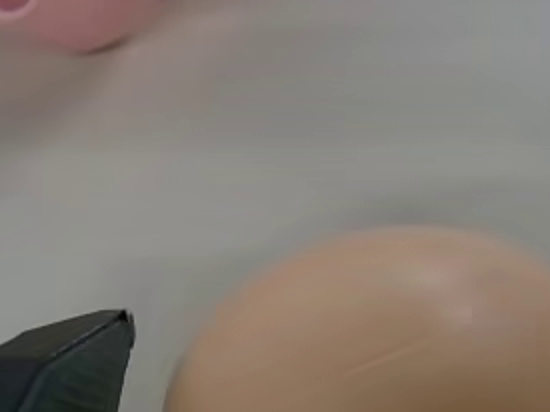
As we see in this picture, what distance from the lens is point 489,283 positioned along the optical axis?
0.091 meters

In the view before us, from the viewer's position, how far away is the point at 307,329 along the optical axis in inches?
3.51

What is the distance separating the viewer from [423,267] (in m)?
0.092

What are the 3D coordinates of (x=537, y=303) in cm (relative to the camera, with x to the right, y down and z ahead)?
(3.1, 1.1, 9.0)

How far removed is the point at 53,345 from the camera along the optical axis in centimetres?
8.1

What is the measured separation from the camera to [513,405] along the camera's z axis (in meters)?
0.080

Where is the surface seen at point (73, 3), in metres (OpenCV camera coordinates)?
(-0.034, -0.034, 0.141)

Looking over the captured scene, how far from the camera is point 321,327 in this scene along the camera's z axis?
0.291ft

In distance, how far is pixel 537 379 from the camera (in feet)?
0.268

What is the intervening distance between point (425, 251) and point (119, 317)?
0.120 ft

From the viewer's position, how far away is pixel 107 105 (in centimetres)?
15.5

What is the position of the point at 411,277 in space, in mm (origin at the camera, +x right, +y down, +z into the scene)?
(16, 8, 90)

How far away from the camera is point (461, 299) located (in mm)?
88

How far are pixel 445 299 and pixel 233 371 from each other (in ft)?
0.083
